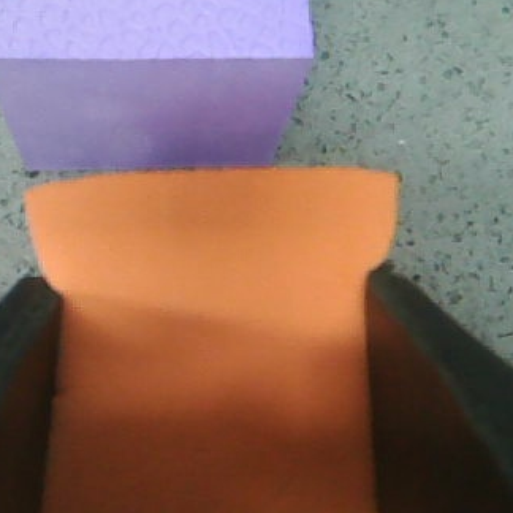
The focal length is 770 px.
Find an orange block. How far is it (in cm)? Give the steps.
Position in the image: (212, 439)
Edge pixels: (59, 366), (366, 366)
Size in the image = 366 − 59 = 307 px
Physical size ≈ 4.4 cm
Depth = focal length × physical size ÷ size in the image = 770 × 4.4 ÷ 307 = 11.0 cm
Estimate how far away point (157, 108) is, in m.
0.157
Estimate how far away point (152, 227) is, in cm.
11.1
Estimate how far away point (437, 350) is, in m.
0.092
